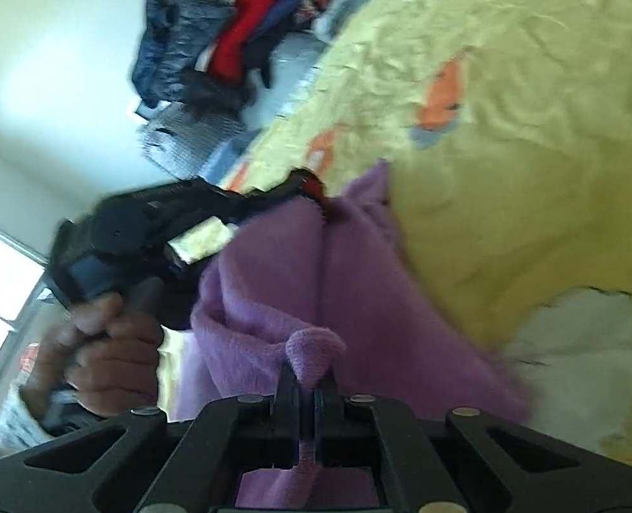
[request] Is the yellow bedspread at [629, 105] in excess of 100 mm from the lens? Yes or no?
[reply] yes
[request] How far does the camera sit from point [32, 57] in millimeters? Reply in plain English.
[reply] In camera coordinates, point [32, 57] has a depth of 2430 mm.
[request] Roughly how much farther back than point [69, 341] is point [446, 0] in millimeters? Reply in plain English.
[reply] Relative to the camera, point [446, 0] is deeper than point [69, 341] by 122 mm.
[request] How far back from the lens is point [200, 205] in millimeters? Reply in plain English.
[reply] The distance between the lens and point [200, 205] is 289 mm.
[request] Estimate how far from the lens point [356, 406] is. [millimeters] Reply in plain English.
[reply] Relative to the camera, point [356, 406] sits at a depth of 94 mm.
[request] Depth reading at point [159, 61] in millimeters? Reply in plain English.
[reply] In this image, the depth of point [159, 61] is roughly 2070 mm.
